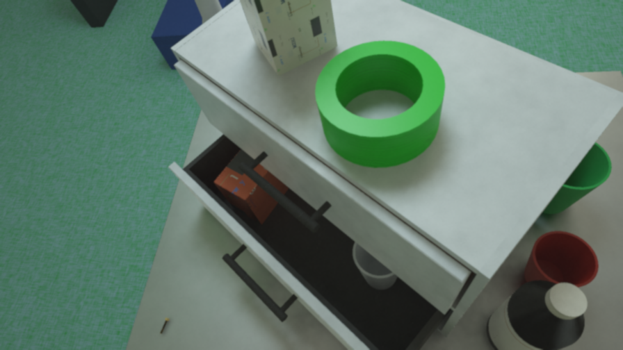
Input: For the cup at pixel (x=562, y=260) and the surface at (x=85, y=270), which is farther from the camera?
Output: The surface at (x=85, y=270)
Input: Between the surface at (x=539, y=241) and the bottle at pixel (x=538, y=317), what's closest to the camera?
Output: The bottle at pixel (x=538, y=317)
Input: Please report the distance between the lens and the surface at (x=521, y=270).
Output: 0.553 metres
Input: How much is the distance from the surface at (x=85, y=270) to the cup at pixel (x=562, y=260)?
Output: 1.496 metres
Input: Of the surface at (x=541, y=197) and the surface at (x=204, y=278), which sits deeper in the scene?
Output: The surface at (x=204, y=278)
Input: how far away is the surface at (x=330, y=258) from the camera in this shot
Output: 0.596 metres
Input: I want to know how far the surface at (x=595, y=107) is from the camera.
Output: 0.354 metres
